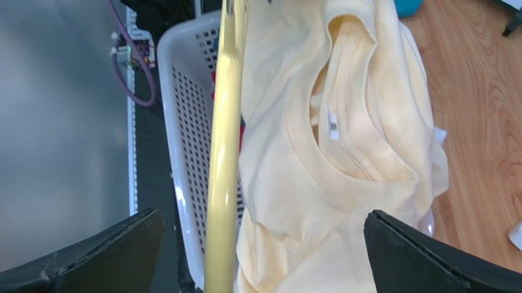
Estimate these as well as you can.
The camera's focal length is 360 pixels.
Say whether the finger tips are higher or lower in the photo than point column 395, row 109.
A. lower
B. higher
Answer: A
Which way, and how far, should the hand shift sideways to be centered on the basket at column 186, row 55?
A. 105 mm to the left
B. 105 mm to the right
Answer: A
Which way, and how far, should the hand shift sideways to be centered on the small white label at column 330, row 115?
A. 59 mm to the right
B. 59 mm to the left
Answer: A
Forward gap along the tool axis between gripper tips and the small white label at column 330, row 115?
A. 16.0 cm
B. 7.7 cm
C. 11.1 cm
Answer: A
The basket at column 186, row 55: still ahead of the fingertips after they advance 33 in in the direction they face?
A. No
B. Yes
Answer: A
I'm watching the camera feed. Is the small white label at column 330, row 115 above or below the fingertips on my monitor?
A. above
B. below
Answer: A
